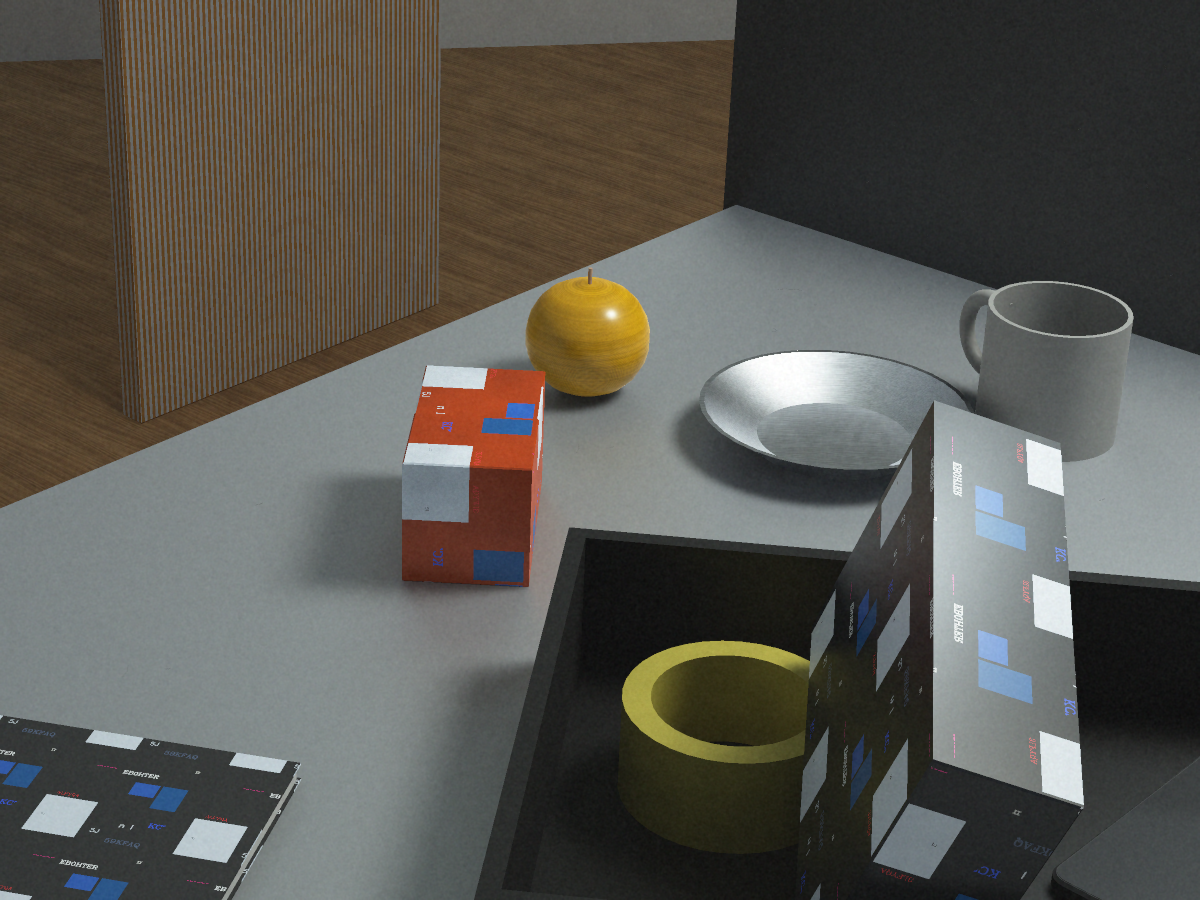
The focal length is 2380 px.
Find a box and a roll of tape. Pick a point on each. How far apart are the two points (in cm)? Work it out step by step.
Box: at (946, 679), depth ~ 88.3 cm
Roll of tape: at (709, 776), depth ~ 103.6 cm
Offset across the image ~ 9.9 cm
Depth offset = 103.6 - 88.3 = 15.3 cm
Distance = sqrt(offset across the image**2 + depth offset**2) = sqrt(9.9**2 + 15.3**2) = 18.2 cm
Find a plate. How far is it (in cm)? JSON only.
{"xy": [825, 410], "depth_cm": 146.0}
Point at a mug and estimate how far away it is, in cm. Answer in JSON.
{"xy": [1048, 366], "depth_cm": 139.2}
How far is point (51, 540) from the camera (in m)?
1.286
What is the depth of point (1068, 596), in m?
0.944
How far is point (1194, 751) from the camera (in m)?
1.140
